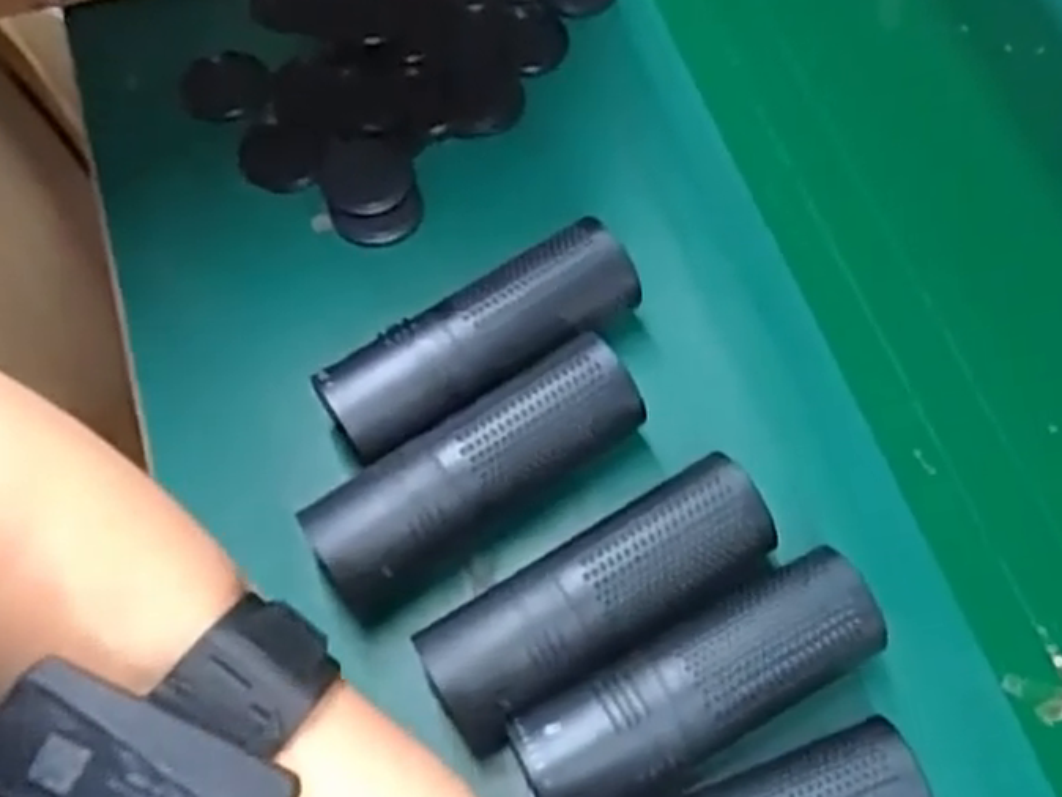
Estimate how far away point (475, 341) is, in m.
0.531
